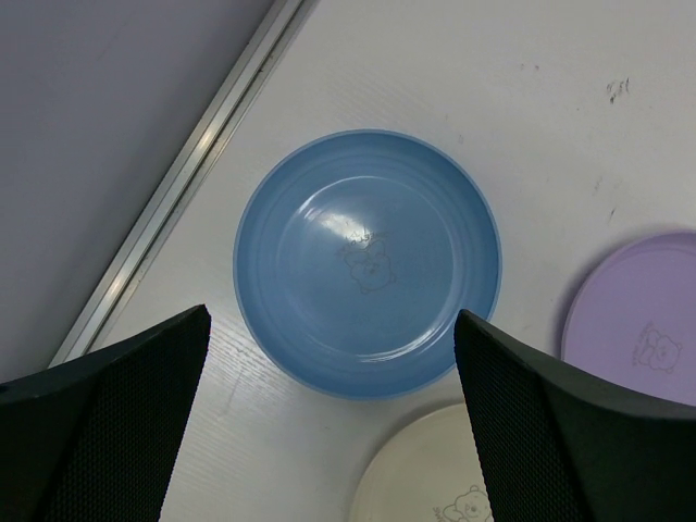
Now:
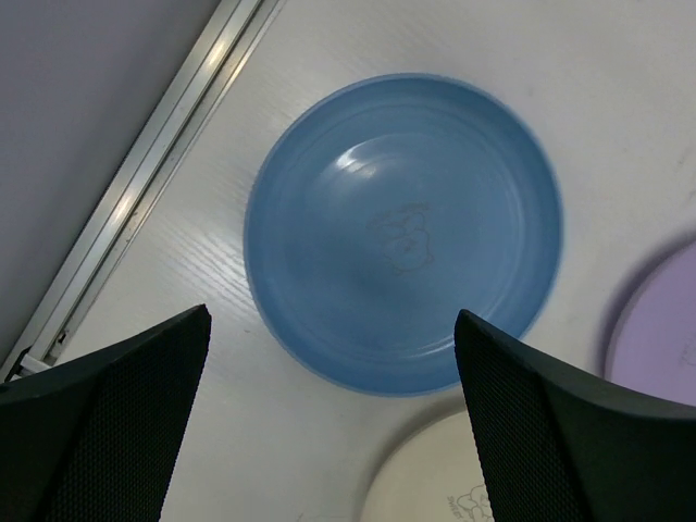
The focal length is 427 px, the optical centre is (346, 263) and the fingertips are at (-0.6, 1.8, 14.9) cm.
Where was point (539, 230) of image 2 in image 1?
[481, 250]
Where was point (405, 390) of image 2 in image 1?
[383, 393]
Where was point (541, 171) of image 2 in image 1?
[476, 202]
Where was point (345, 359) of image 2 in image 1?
[326, 369]
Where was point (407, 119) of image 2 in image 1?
[362, 166]
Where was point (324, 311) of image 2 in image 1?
[305, 328]
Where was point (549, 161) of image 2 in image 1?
[482, 194]
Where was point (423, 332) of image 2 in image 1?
[390, 340]
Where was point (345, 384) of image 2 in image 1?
[330, 392]
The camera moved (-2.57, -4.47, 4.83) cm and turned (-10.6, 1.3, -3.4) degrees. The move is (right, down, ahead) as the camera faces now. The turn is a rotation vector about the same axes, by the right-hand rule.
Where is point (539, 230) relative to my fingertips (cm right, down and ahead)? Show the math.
In image 1: (481, 250)
Lens distortion: small
Without the rotation = (481, 250) rotated by (10.6, -1.3, 3.4) degrees = (476, 178)
Parallax in x = 476 - 539 = -63 px
Pixels from centre = 476 - 346 = 130 px
Depth = (focal length · move right - pixels from centre · move ahead) / parallax = (427 · (-2.57) - 130 · 4.83) / (-63) = (-1097.39 - 627.9) / (-63) = -1725.29 / (-63) = 27.4 cm
Right of the camera ≈ 12.6 cm
Down from the camera ≈ -2.2 cm
Offset = (right, down, depth) - fingertips = (12.6, -2.2, 27.4) - (-0.6, 1.8, 14.9) = (13.2, -4.0, 12.5) cm
Would closing now pinch that exact spot? no
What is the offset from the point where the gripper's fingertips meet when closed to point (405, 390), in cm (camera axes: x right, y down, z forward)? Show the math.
In image 1: (383, 393)
Lens distortion: small
Without the rotation = (383, 393) rotated by (10.6, -1.3, 3.4) degrees = (367, 312)
Parallax in y = 312 - 390 = -78 px
Pixels from centre = 312 - 263 = 49 px
Depth = (focal length · move down - pixels from centre · move ahead) / parallax = (427 · (-4.47) - 49 · 4.83) / (-78) = (-1908.69 - 236.67) / (-78) = -2145.36 / (-78) = 27.5 cm
Right of the camera = (x - centre x) · depth / focal length = (405 - 346) · 27.5 / 427 = 3.8 cm
Down from the camera = (y - centre y) · depth / focal length = (390 - 263) · 27.5 / 427 = 8.2 cm
Offset = (right, down, depth) - fingertips = (3.8, 8.2, 27.5) - (-0.6, 1.8, 14.9) = (4.4, 6.4, 12.6) cm
Would closing now pinch that exact spot? no
